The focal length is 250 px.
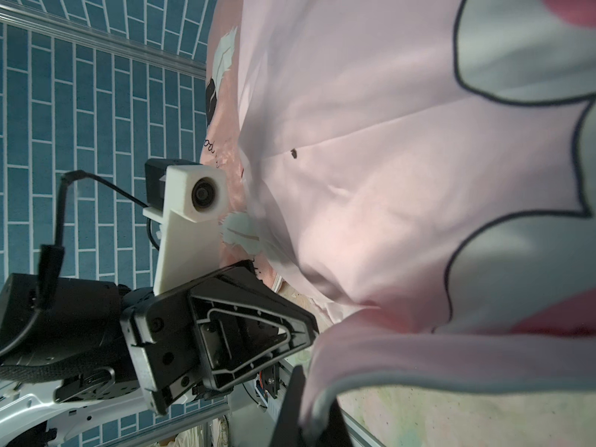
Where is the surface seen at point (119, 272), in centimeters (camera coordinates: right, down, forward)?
(-49.6, 12.8, 70.1)

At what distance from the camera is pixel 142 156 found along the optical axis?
746 mm

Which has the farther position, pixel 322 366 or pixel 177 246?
pixel 177 246

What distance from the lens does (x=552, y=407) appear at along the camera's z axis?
0.154 m

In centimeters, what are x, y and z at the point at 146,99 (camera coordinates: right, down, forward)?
(-45.1, -34.3, 75.9)

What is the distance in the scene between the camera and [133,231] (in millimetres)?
727

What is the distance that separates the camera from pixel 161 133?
77.4 centimetres

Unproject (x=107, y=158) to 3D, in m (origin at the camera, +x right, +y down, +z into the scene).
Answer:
(-0.525, -0.167, 0.702)

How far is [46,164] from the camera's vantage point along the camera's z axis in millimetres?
638

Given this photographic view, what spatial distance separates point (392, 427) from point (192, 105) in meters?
0.905

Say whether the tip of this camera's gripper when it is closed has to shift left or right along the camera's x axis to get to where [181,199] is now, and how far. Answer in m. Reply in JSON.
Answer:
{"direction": "left", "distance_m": 0.070}

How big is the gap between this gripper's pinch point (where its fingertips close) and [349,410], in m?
0.288

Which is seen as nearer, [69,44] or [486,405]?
[486,405]

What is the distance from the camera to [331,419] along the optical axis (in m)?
0.066

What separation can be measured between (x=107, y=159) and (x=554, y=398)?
36.17 inches

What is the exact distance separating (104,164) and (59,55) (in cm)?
26.9

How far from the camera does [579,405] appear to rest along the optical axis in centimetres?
14.4

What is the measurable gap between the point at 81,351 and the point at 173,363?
8.1 centimetres

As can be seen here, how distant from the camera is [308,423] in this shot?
6.5 centimetres

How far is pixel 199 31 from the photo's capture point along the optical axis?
0.704m

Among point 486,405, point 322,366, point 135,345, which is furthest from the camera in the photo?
point 486,405

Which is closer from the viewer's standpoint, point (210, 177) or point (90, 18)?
point (210, 177)

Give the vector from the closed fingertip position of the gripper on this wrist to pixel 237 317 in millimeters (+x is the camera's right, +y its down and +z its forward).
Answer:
(-42, 6, 73)

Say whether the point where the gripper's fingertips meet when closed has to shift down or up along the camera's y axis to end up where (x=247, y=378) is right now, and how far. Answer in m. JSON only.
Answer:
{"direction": "down", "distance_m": 0.043}

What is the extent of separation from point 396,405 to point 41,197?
0.856 m

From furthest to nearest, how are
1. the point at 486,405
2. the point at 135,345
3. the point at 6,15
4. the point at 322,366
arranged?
the point at 6,15 > the point at 486,405 > the point at 135,345 > the point at 322,366

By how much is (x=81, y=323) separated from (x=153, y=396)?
0.074 metres
